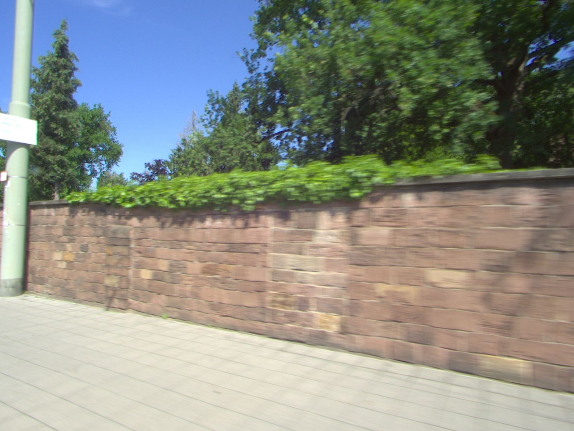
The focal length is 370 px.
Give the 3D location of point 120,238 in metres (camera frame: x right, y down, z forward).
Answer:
(-2.98, 0.39, 6.52)

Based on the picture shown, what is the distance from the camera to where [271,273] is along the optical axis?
4.93 m

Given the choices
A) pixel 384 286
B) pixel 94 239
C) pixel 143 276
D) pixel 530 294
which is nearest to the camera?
pixel 530 294

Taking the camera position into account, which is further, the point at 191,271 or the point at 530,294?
the point at 191,271

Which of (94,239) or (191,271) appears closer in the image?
(191,271)

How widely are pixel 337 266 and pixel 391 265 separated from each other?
0.63 m

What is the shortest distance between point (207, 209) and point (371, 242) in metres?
2.50

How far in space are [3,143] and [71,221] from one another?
2518 millimetres

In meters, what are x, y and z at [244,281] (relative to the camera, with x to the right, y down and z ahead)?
(-0.59, 0.87, 5.09)

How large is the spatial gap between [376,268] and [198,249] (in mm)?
2700

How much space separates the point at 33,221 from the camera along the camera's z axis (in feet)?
26.1

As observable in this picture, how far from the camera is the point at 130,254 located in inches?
249

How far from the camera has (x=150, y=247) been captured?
20.0 feet

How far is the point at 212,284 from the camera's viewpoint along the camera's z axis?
539cm

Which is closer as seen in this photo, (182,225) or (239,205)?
(239,205)

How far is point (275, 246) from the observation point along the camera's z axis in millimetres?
4917

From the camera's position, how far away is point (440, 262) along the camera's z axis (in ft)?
13.0

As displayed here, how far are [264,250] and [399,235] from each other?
1768mm

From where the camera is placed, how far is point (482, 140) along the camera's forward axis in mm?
15209

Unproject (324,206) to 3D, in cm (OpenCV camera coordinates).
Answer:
(45, -11, 462)

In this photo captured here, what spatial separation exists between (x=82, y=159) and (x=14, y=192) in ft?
118

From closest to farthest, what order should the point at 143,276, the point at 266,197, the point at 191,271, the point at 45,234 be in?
the point at 266,197
the point at 191,271
the point at 143,276
the point at 45,234

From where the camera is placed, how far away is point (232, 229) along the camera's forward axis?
5295 millimetres
